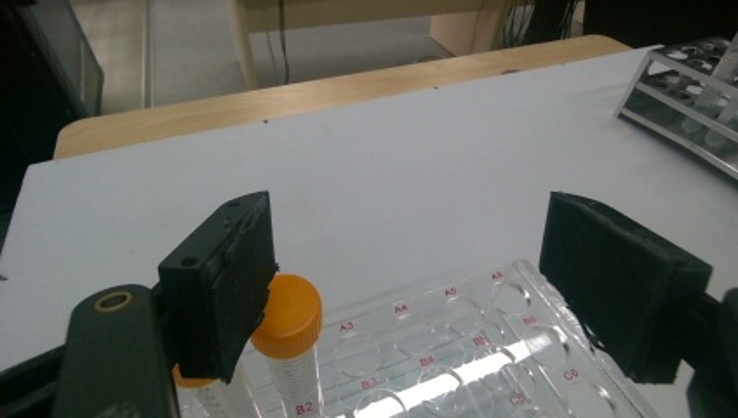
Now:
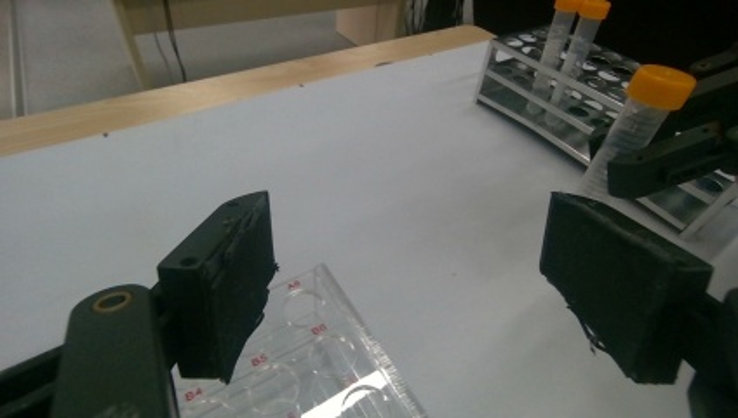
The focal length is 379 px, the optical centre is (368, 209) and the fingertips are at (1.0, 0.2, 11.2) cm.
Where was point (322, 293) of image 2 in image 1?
[526, 286]
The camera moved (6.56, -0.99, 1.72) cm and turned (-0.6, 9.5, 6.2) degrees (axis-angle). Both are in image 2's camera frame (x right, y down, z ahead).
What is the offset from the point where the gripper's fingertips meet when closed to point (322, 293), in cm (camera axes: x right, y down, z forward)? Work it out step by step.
Same point in image 1: (526, 286)
Lens distortion: small
Without the rotation = (526, 286) rotated by (0.6, -9.5, -6.2) degrees = (463, 265)
Disparity in x = 463 − 322 = 141 px
Pixels from centre = 463 − 368 = 95 px
Depth = (focal length × move right − pixels from centre × move ahead) ÷ disparity = (379 × 6.56 − 95 × 1.72) ÷ 141 = (2486.24 − 163.4) ÷ 141 = 2322.84 ÷ 141 = 16.5 cm
Right of the camera = (x − centre x) × depth ÷ focal length = (322 − 368) × 16.5 ÷ 379 = -2.0 cm
Down from the camera = (y − centre y) × depth ÷ focal length = (293 − 209) × 16.5 ÷ 379 = 3.7 cm
From the fingertips = (right, down, depth) − fingertips = (-2.0, 3.7, 16.5) − (1.0, 0.2, 11.2) = (-3.0, 3.5, 5.3) cm
Between the fingers? no
